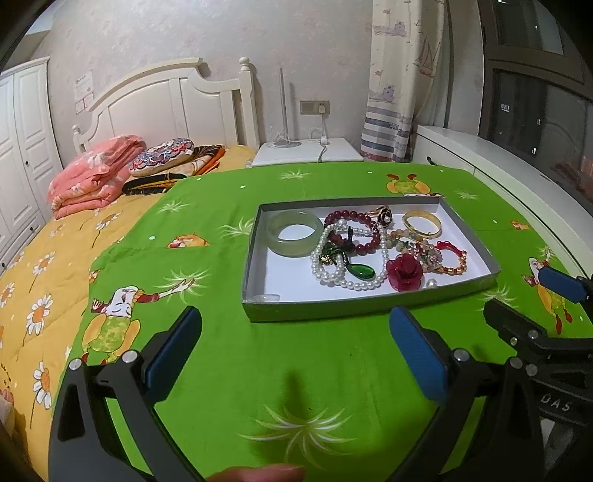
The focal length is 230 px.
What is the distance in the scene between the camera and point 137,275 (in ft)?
0.861

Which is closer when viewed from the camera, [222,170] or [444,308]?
[444,308]

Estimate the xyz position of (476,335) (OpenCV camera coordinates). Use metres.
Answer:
(0.186, 0.094, 0.166)

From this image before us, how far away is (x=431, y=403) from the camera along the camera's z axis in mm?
129

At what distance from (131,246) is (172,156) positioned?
0.794 m

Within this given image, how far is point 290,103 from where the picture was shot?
45.93 inches

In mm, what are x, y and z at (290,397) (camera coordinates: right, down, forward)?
(-4, 122, 152)

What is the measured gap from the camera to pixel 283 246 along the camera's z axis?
26.9cm

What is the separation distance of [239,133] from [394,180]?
1.120m

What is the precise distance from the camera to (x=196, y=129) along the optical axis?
1.202 meters

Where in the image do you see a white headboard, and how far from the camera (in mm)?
(167, 108), 1079 mm

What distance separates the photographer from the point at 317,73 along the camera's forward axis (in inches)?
41.27

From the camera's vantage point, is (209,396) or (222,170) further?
(222,170)

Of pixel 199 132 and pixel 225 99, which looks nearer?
pixel 225 99

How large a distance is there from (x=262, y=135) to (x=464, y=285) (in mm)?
1361

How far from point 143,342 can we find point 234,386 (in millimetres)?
115

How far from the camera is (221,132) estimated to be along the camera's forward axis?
122.4 cm

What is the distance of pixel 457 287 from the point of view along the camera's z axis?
0.191m
